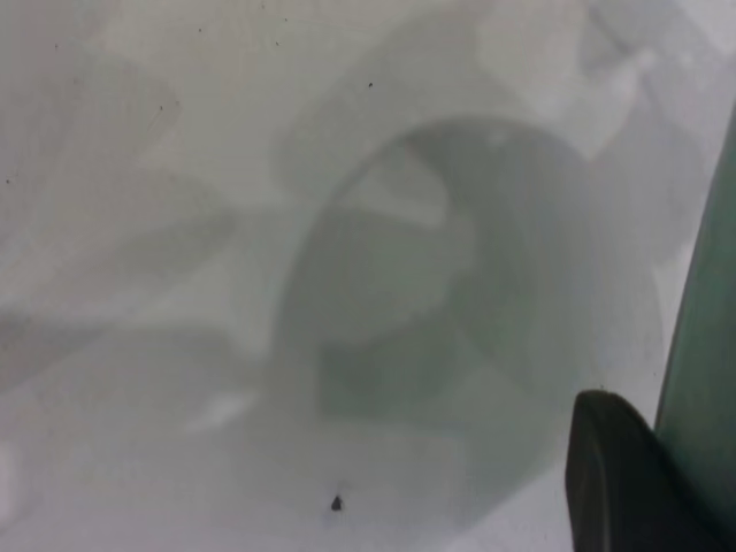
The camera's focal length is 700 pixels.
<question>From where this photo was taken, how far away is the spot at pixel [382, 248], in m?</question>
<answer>0.263 m</answer>
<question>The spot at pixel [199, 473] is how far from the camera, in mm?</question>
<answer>223 mm</answer>
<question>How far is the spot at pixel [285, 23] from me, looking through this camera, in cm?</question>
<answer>26.0 cm</answer>
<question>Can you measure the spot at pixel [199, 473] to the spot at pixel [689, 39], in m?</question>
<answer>0.281 m</answer>
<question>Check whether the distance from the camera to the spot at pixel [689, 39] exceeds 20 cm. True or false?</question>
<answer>true</answer>
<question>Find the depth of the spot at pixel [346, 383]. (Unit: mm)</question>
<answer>249 mm</answer>
